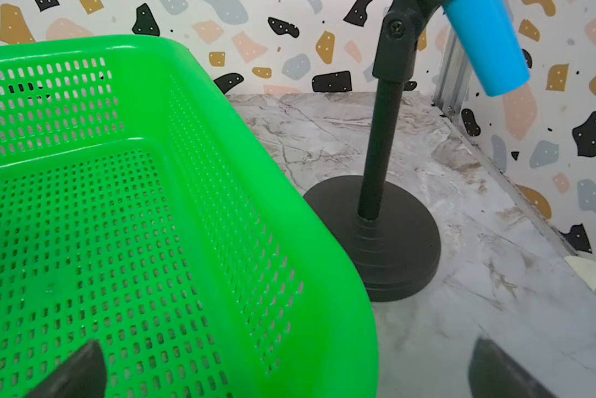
the green basket seen at column 20, row 201 side relative to gripper (left/right): left
axial distance tip to the green basket seen at column 20, row 201: 195 mm
